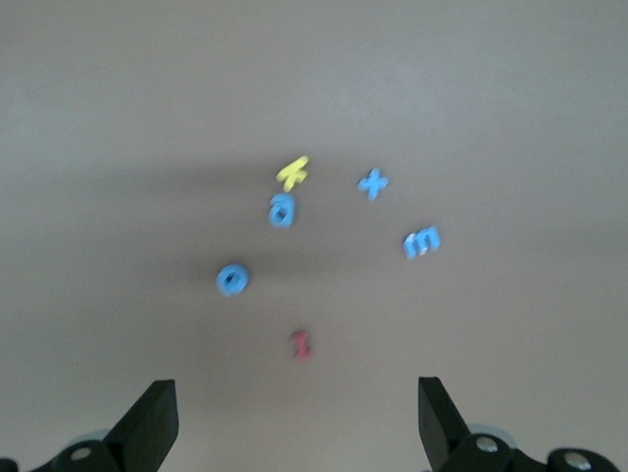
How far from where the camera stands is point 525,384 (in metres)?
0.49

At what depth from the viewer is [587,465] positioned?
90 millimetres

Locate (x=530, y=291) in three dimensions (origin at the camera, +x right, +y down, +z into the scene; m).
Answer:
(0.250, 0.064, 0.466)

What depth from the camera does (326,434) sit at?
20.44 inches

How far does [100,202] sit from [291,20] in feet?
0.93

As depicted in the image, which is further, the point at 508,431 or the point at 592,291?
the point at 508,431

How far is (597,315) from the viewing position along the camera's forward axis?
47.1cm

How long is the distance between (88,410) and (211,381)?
0.544 ft

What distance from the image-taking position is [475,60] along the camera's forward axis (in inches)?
16.14

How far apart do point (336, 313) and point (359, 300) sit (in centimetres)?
3.1

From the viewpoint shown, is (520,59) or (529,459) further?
(520,59)

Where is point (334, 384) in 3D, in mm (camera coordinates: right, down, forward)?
(25, 182, 502)

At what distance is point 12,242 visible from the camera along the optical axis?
0.47m

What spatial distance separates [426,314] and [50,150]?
17.90 inches

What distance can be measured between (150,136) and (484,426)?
525 millimetres

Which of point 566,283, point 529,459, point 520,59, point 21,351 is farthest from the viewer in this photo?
point 21,351

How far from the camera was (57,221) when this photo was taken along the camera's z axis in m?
0.46

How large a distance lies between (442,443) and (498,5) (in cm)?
42.7

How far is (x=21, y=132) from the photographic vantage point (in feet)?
1.45

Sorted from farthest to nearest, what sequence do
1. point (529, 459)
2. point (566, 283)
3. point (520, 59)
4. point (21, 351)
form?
point (21, 351), point (566, 283), point (520, 59), point (529, 459)

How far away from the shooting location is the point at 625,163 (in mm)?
428

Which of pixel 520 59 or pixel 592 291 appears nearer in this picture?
pixel 520 59

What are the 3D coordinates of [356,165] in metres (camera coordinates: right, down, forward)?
(0.046, -0.075, 0.439)
